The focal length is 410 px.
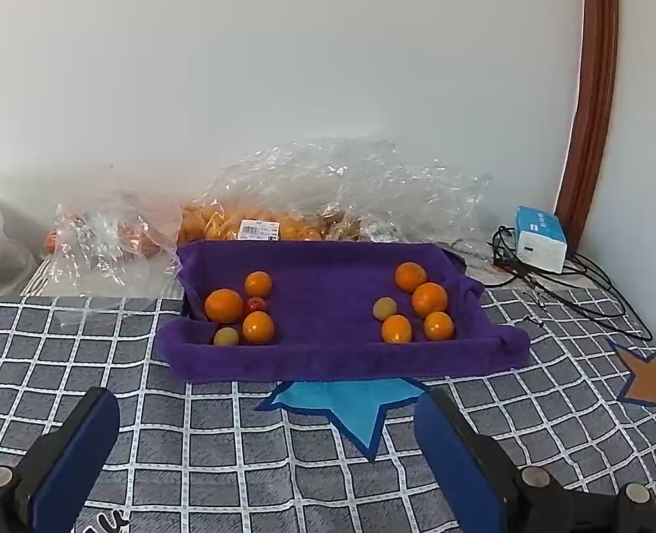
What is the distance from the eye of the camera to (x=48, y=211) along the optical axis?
0.590m

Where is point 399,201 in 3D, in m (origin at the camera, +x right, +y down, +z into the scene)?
(0.112, -0.100, 0.622)

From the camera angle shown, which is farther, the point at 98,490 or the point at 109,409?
the point at 98,490

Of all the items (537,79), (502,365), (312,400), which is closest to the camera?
(312,400)

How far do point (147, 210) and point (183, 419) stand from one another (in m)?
0.308

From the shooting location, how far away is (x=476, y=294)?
0.477 meters

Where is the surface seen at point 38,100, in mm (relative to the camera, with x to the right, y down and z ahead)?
(-456, -279, 496)

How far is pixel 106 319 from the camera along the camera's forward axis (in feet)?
1.289

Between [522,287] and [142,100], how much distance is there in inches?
25.37

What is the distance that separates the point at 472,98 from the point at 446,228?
238 mm

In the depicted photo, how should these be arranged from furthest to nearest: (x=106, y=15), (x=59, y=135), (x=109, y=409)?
(x=59, y=135) > (x=106, y=15) > (x=109, y=409)

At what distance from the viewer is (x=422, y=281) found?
50.2cm

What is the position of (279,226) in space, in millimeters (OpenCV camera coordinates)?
(-69, -57, 574)

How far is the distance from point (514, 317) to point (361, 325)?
0.692 ft

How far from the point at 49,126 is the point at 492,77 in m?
0.758

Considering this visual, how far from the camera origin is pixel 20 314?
362 mm

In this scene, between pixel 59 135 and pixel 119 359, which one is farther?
pixel 59 135

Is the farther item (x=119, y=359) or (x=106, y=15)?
(x=106, y=15)

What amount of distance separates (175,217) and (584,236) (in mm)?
786

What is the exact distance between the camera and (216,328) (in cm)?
40.3

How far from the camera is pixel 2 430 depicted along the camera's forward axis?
0.246 meters

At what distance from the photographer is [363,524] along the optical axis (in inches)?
9.81

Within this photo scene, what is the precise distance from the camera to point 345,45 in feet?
1.854
